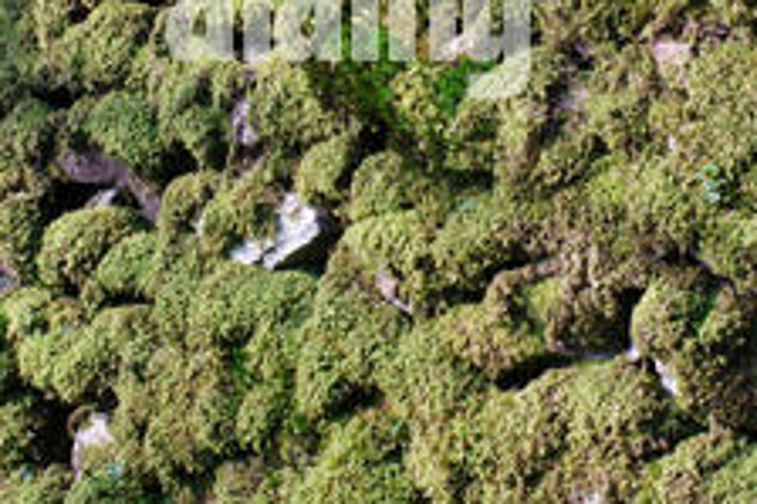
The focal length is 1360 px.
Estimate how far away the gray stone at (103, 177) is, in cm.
339.4
